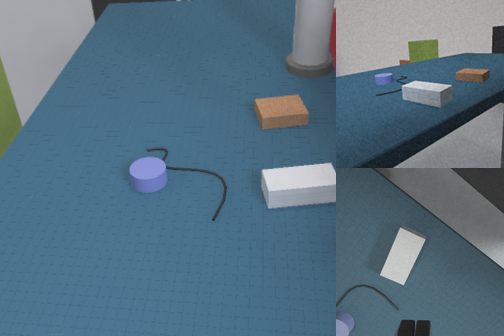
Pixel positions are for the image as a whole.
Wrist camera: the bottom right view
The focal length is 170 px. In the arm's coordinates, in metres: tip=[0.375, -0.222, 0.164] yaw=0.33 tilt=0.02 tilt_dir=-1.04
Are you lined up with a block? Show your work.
Block: at (403, 254)
Spot straight below the gripper: (428, 242)
Offset right in the image ~ -0.041 m
Offset up in the image ~ -0.015 m
Image right, in the arm's axes = (cos(yaw), sin(yaw)) = (cos(0.33), sin(0.33)) = (0.946, 0.324)
Image up, in the arm's axes = (-sin(yaw), cos(yaw)) = (-0.324, 0.946)
Move = offset right * image right + offset up * image up = -0.041 * (0.946, 0.324) + (-0.015) * (-0.324, 0.946) = (-0.034, -0.027) m
Target = tip + move = (0.375, -0.222) + (-0.034, -0.027) = (0.341, -0.249) m
Length of the move = sqrt((-0.034)**2 + (-0.027)**2) = 0.043 m
Lined up (within 0.02 m)? 0.043 >= 0.02, so no
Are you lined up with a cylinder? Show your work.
Cylinder: at (338, 324)
Spot straight below the gripper: (428, 242)
Offset right in the image ~ -0.177 m
Offset up in the image ~ -0.169 m
Image right, in the arm's axes = (cos(yaw), sin(yaw)) = (cos(0.33), sin(0.33)) = (0.946, 0.324)
Image up, in the arm's axes = (-sin(yaw), cos(yaw)) = (-0.324, 0.946)
Move = offset right * image right + offset up * image up = -0.177 * (0.946, 0.324) + (-0.169) * (-0.324, 0.946) = (-0.113, -0.217) m
Target = tip + move = (0.375, -0.222) + (-0.113, -0.217) = (0.262, -0.439) m
Length of the move = sqrt((-0.113)**2 + (-0.217)**2) = 0.245 m
Lined up (within 0.02 m)? 0.245 >= 0.02, so no
